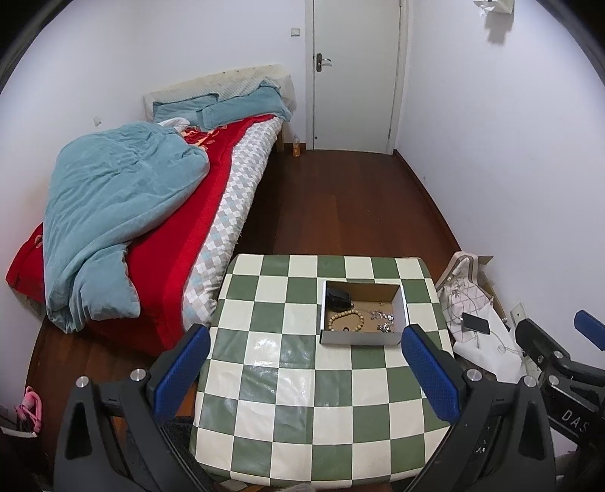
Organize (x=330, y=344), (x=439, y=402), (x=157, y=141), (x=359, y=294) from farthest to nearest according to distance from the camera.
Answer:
1. (x=157, y=141)
2. (x=359, y=294)
3. (x=330, y=344)
4. (x=439, y=402)

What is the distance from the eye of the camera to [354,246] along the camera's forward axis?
4.323 feet

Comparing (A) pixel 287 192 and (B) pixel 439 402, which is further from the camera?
(A) pixel 287 192

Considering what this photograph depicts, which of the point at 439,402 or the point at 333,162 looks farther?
the point at 333,162

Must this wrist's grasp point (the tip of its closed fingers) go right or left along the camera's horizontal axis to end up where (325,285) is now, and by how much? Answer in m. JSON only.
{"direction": "right", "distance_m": 0.045}

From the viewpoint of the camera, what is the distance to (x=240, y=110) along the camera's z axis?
5.221 feet

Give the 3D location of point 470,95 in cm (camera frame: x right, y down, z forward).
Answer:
(95.0, -92.9, 82.5)

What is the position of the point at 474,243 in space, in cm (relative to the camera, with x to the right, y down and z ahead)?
(95.2, -7.6, 105.1)

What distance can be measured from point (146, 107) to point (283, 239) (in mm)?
2268

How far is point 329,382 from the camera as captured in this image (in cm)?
42.5

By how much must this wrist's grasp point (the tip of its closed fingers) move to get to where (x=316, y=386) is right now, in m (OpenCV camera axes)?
(0.023, 0.227, 0.289)

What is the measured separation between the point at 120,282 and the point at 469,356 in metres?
1.125

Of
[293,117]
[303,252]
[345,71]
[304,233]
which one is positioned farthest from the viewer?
[293,117]

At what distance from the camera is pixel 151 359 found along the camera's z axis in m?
0.816

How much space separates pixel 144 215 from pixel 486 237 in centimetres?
149.8

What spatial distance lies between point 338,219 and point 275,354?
1.156 metres

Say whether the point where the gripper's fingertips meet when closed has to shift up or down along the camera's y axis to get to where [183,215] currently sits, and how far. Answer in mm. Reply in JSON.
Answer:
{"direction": "up", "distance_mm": 181}

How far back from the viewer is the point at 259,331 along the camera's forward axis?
504 millimetres

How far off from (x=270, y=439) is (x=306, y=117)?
2425 mm

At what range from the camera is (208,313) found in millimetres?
547

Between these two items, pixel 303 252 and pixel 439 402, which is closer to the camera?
pixel 439 402

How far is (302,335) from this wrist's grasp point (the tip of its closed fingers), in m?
0.395

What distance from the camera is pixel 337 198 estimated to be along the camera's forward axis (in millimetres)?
1648

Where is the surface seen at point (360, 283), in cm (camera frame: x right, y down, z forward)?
(12.4, 5.9, 51.0)

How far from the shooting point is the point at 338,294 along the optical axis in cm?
50.3

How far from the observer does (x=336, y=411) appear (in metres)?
0.381

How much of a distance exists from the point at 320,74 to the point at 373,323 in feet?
7.168
